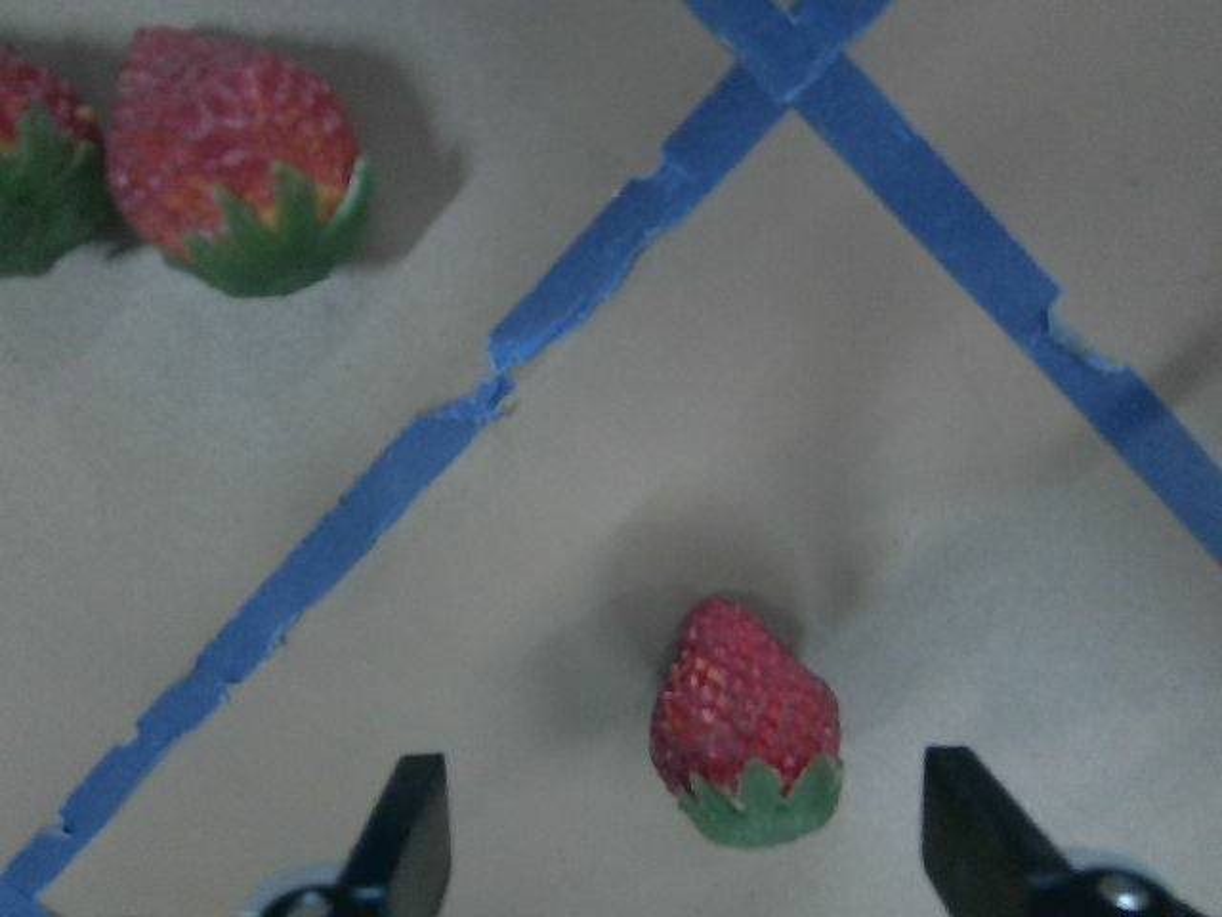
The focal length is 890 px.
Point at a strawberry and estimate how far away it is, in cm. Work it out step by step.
Pixel: (745, 730)
Endpoints: (670, 668), (825, 818)
Span in pixels = √((825 - 670)² + (818 - 668)²) = 216 px
Real span ≈ 3.3 cm
Depth = focal length · real span / span in pixels = 890 · 3.3 / 216 = 13.6 cm
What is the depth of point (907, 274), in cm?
13.3
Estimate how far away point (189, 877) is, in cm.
19.1
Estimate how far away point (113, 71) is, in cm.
12.8
